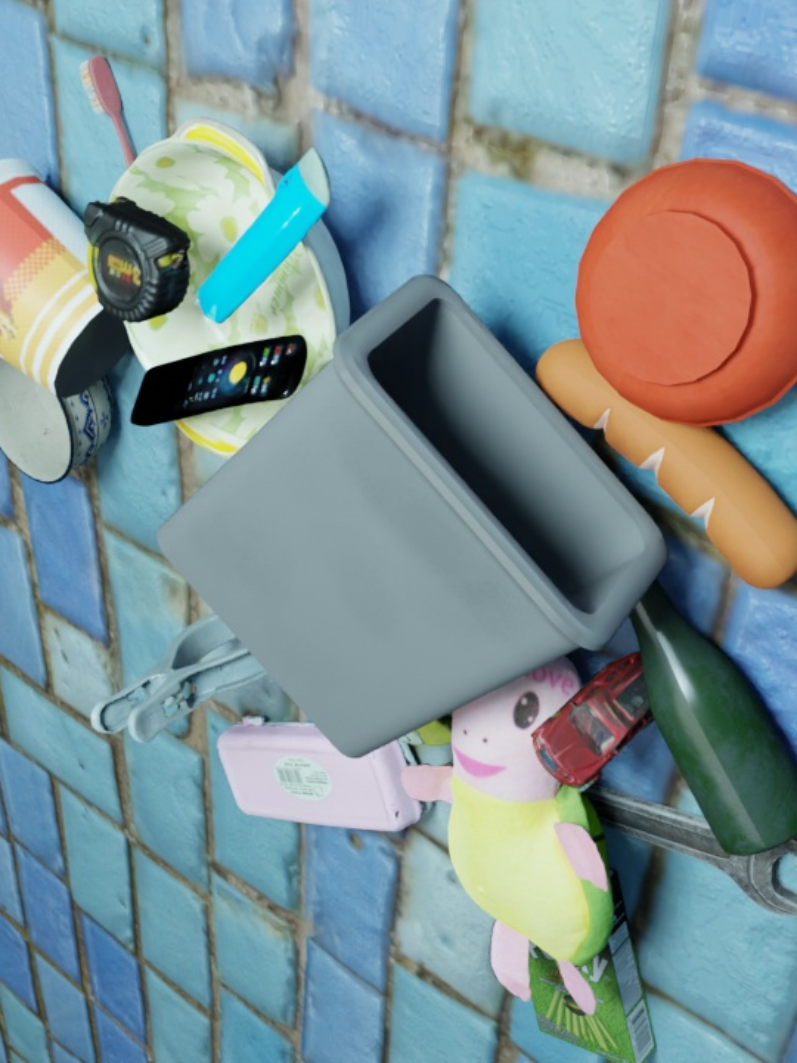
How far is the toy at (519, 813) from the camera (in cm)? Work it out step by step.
Edges: (541, 666), (591, 1011)
Physical size across the line of sight ≈ 21.2 cm
Size in the image = √((591 − 541)² + (1011 − 666)²) = 349 px
Focal length ≈ 1350 px
Depth = focal length × physical size / size in the image = 1350 × 21.2 / 349 = 82.0 cm
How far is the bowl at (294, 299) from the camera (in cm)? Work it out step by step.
Edges: (129, 165), (310, 381)
Physical size across the line of sight ≈ 17.0 cm
Size in the image = √((310 − 129)² + (381 − 165)²) = 282 px
Depth = focal length × physical size / size in the image = 1350 × 17.0 / 282 = 81.4 cm
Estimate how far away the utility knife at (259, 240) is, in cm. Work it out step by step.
Edges: (324, 166), (209, 319)
Physical size across the line of sight ≈ 10.4 cm
Size in the image = √((324 − 209)² + (319 − 166)²) = 191 px
Depth = focal length × physical size / size in the image = 1350 × 10.4 / 191 = 73.5 cm
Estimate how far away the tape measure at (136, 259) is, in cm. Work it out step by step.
Edges: (126, 198), (127, 322)
Physical size across the line of sight ≈ 7.3 cm
Size in the image = √((127 − 126)² + (322 − 198)²) = 124 px
Depth = focal length × physical size / size in the image = 1350 × 7.3 / 124 = 79.5 cm
